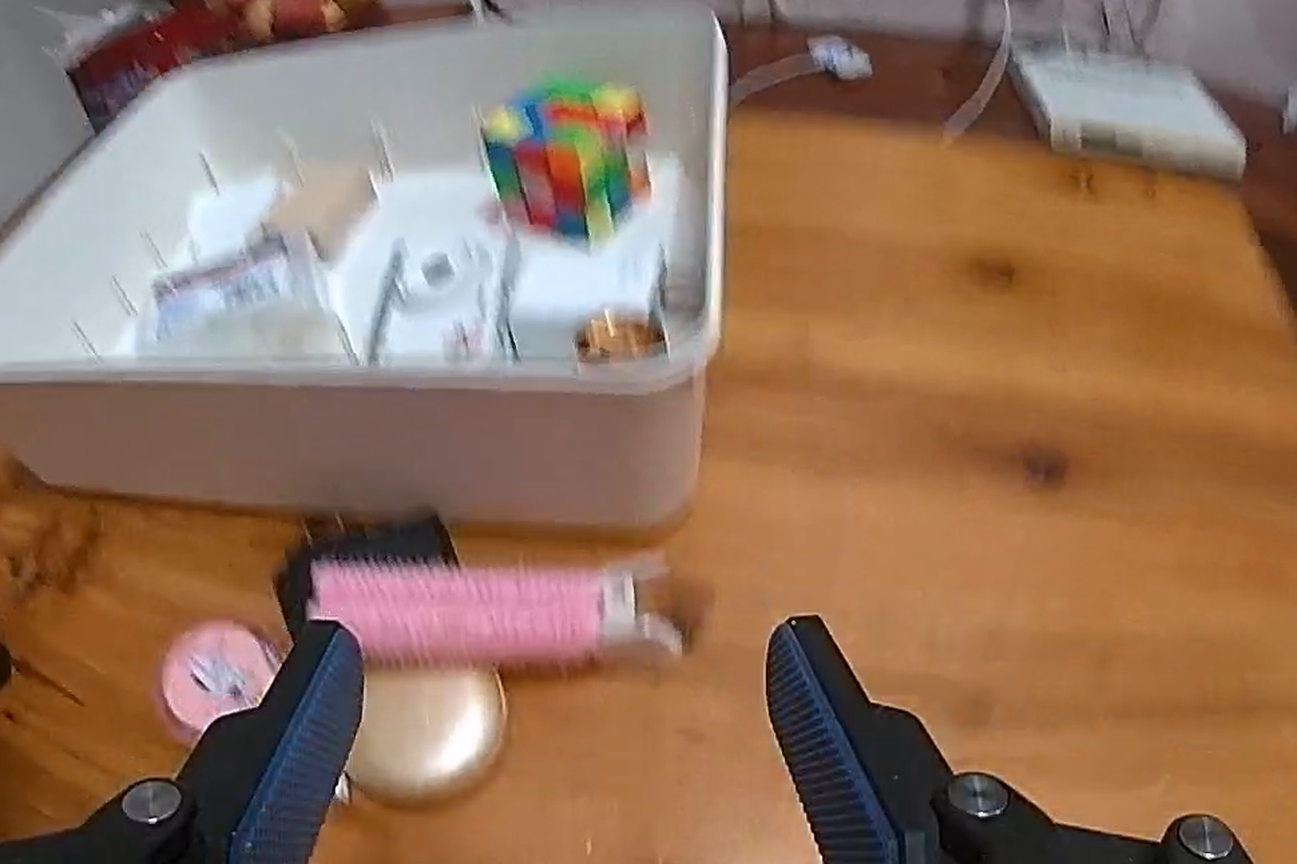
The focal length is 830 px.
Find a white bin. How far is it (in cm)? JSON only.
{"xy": [536, 444], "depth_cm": 23.3}
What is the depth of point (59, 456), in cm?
29.3
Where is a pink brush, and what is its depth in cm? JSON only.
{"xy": [409, 613], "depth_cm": 21.6}
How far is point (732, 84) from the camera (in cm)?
106.0
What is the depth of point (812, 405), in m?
0.301
